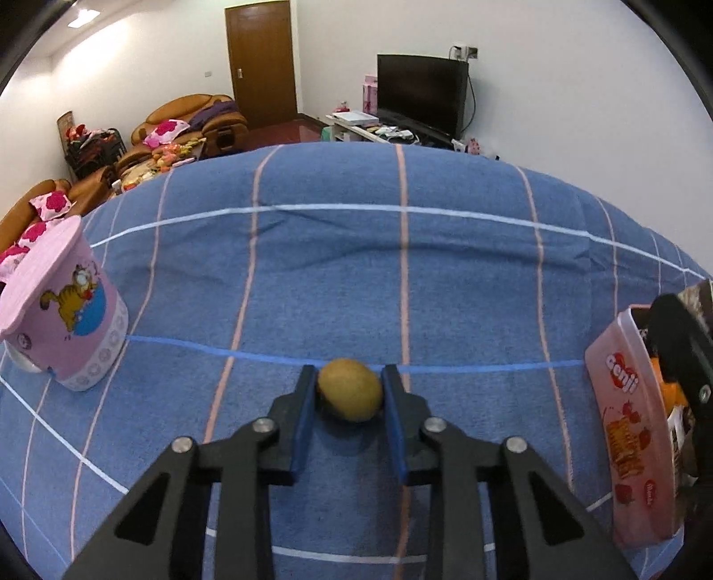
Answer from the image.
[INFO] the small yellow-brown kiwi real width: 2.3cm.
